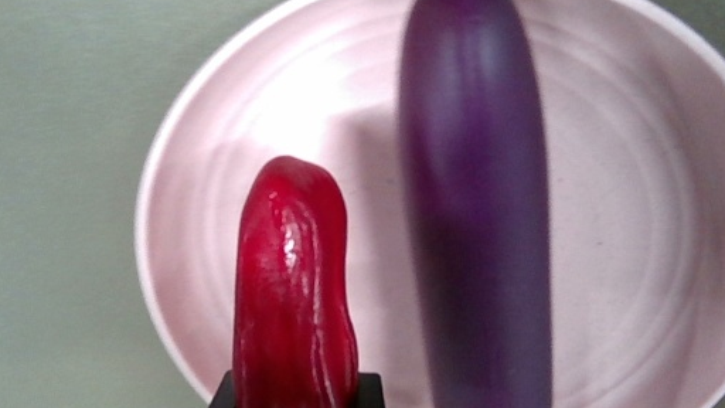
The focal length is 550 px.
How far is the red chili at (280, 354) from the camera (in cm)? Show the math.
Physical span ≈ 2.9 cm
Opposite edges: (234, 352), (357, 359)
Apparent span = √((357 - 234)² + (359 - 352)²) = 123 px
Depth = focal length · physical span / apparent span = 550 · 2.9 / 123 = 13.0 cm
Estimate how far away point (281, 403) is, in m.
0.12
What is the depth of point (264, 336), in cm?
12.4
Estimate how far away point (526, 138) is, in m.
0.14
